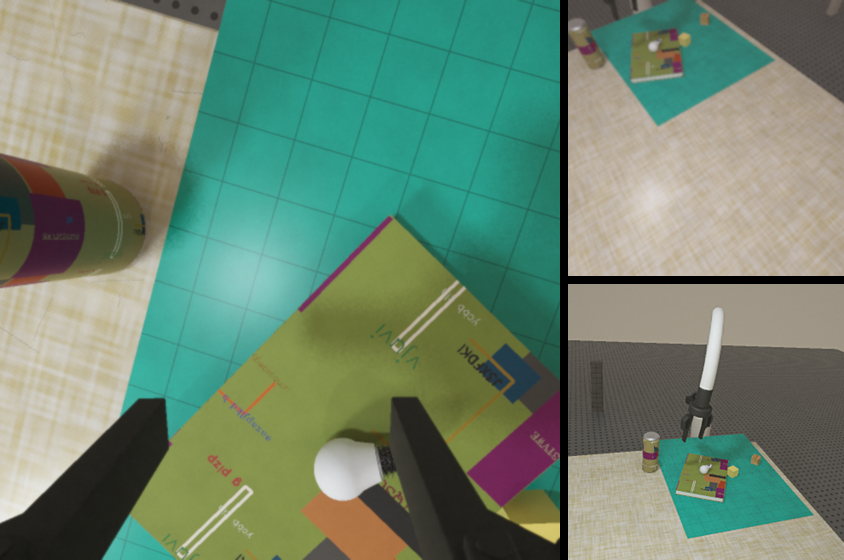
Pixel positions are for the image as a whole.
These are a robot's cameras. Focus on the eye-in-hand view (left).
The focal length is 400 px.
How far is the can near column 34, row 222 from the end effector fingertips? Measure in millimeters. approx. 116 millimeters
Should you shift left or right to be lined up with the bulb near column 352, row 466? right
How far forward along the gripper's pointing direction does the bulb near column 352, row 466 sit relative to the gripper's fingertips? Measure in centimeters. approx. 6.8 centimeters
